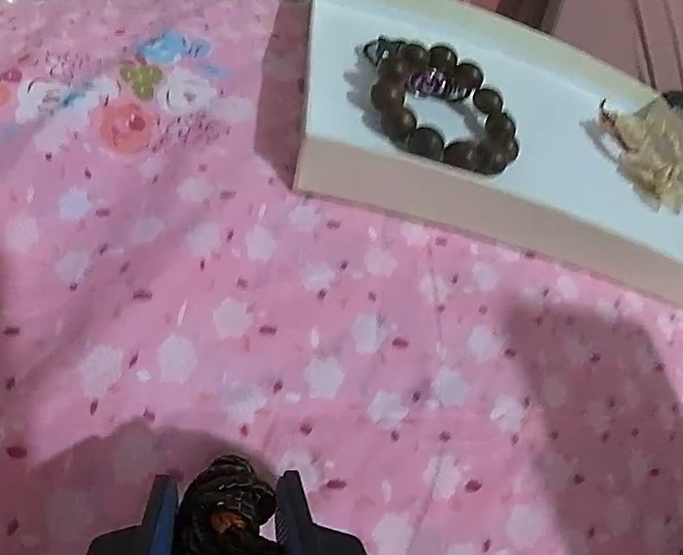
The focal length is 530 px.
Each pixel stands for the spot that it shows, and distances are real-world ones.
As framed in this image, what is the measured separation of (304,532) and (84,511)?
83 millimetres

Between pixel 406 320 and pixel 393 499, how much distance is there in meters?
0.074

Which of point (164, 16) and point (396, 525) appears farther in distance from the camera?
point (164, 16)

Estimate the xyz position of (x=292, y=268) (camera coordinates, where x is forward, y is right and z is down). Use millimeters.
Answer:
(214, -19, -4)

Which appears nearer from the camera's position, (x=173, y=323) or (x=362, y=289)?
(x=173, y=323)

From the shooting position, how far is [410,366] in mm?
201

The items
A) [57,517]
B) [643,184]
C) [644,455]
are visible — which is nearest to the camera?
[57,517]

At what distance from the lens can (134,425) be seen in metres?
0.153

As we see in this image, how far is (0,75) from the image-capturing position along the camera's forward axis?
23.5 centimetres

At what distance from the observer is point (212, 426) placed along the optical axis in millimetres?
163

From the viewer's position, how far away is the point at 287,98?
285mm

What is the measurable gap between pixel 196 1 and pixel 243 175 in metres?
0.197

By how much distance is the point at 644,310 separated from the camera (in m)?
0.271

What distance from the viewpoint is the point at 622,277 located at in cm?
27.2

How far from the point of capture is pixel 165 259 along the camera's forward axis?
0.604 feet

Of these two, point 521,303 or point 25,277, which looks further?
point 521,303

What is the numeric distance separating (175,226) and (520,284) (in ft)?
0.522

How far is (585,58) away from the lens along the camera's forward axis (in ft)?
1.343

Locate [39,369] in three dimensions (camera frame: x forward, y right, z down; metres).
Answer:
(0.149, -0.095, 0.028)

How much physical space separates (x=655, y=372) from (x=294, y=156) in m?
0.214

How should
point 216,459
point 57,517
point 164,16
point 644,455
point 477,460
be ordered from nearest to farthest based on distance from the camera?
1. point 57,517
2. point 216,459
3. point 477,460
4. point 644,455
5. point 164,16

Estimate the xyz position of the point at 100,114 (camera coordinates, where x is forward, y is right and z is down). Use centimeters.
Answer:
(22.1, -10.6, -7.9)

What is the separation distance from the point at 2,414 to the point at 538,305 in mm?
226
